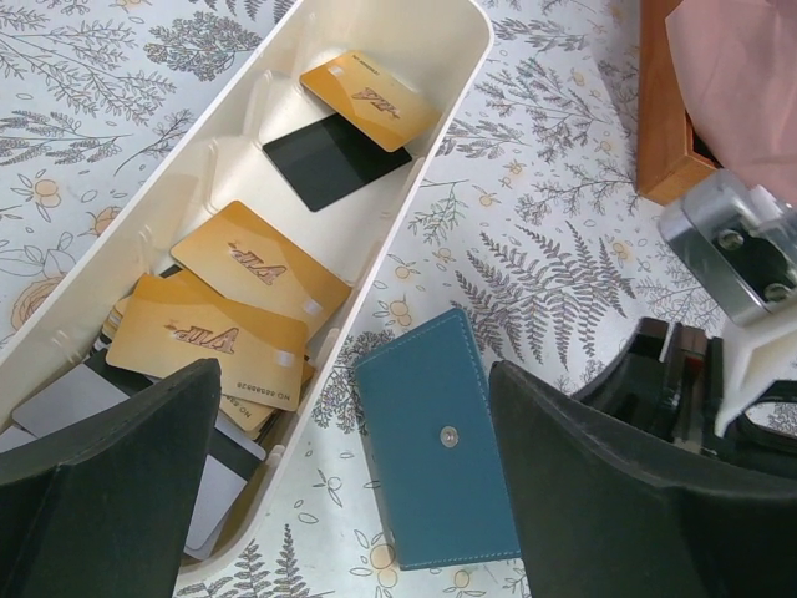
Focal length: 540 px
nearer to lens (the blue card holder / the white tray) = The blue card holder
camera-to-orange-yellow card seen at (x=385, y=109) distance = 344 mm
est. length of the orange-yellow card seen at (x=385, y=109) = 80 mm
